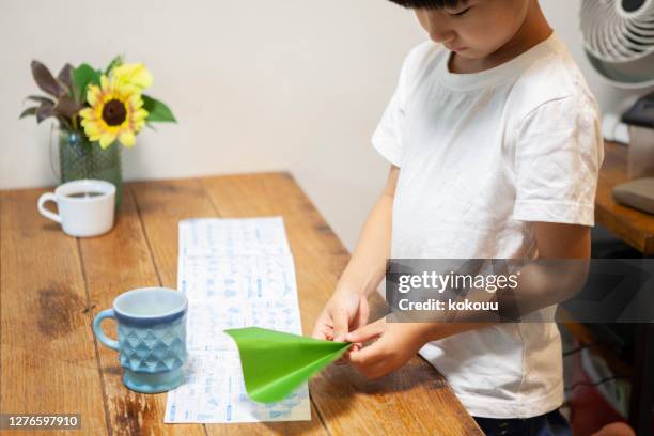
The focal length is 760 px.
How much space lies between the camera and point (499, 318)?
969mm

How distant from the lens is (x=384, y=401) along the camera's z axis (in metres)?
0.85

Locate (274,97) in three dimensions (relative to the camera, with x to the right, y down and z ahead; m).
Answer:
(-0.11, -0.25, 1.56)

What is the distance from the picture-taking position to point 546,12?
163cm

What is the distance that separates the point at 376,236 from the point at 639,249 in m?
0.48

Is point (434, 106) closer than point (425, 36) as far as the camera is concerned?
Yes

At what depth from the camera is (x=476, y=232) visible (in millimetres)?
950

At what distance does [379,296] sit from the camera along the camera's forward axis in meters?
1.10

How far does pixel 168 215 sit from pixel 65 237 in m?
0.19

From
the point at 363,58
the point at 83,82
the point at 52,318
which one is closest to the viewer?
the point at 52,318

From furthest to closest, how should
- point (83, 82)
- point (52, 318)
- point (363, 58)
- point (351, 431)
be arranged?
point (363, 58), point (83, 82), point (52, 318), point (351, 431)

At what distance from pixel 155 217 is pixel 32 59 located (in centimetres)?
38

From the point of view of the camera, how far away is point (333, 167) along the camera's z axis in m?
1.66

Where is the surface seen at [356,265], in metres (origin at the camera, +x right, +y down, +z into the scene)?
(0.04, 0.07, 1.08)

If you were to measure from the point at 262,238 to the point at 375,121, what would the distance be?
19.2 inches

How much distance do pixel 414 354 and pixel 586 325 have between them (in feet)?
2.59

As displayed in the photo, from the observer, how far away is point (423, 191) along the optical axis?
101cm

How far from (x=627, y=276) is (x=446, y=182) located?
0.62m

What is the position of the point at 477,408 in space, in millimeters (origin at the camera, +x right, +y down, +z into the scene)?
(192, 244, 968)

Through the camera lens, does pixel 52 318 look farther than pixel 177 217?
No

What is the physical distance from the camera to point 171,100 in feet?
4.90

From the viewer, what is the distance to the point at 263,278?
1146 millimetres

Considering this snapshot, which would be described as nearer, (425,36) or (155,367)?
(155,367)
